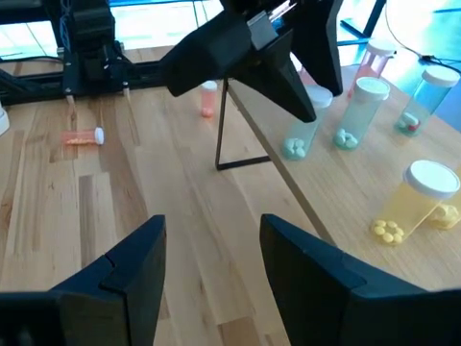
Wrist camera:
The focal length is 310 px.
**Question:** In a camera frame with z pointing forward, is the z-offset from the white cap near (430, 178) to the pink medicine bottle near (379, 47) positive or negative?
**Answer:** Positive

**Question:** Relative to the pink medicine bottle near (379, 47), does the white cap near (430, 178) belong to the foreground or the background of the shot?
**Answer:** The foreground

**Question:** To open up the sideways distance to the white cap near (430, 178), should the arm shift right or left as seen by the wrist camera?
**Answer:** Left

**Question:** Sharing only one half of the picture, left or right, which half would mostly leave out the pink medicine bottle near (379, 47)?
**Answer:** Left

